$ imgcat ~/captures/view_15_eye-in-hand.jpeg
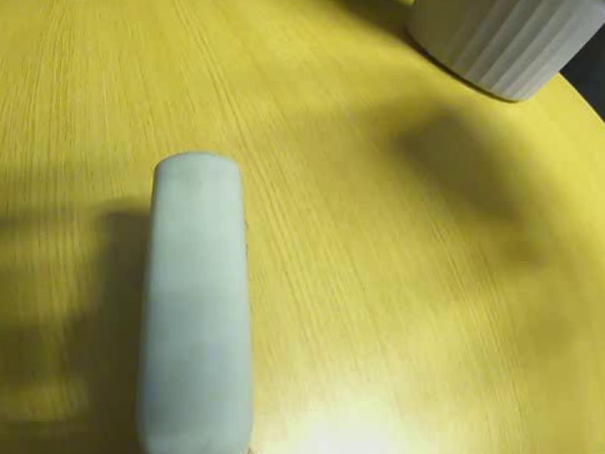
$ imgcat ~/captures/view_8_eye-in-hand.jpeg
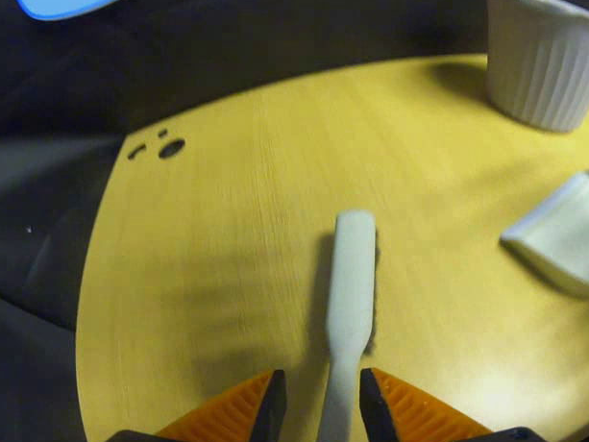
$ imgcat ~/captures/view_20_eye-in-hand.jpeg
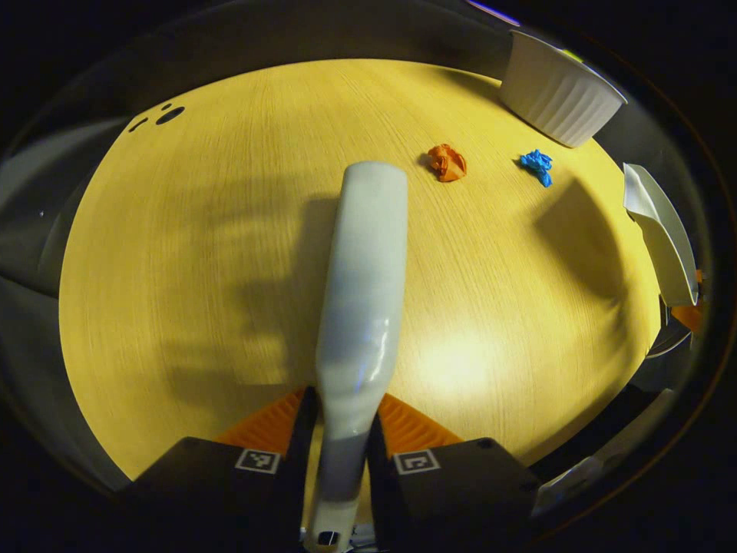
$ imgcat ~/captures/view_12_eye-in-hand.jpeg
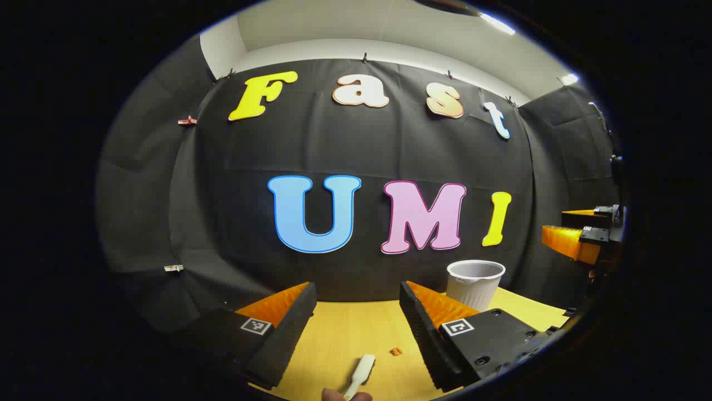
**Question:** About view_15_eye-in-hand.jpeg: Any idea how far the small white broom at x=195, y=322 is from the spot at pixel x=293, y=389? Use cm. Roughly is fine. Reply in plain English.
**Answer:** My estimate is 8 centimeters.

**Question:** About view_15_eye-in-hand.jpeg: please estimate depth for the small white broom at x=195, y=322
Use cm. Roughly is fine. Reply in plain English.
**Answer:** Around 10 centimeters.

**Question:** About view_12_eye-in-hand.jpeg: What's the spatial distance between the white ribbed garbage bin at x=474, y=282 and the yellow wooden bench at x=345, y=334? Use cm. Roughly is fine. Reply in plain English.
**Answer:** Just about 42 centimeters.

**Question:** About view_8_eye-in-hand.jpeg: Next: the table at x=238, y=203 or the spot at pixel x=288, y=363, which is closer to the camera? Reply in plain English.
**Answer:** The spot at pixel x=288, y=363, by the look of it.

